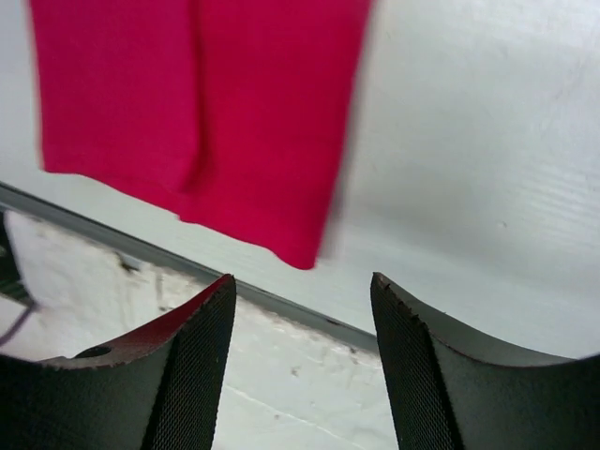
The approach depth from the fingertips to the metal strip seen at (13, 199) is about 146 millimeters.
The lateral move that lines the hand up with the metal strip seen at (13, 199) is 259 millimeters left.
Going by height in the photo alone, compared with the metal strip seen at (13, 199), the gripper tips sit lower.
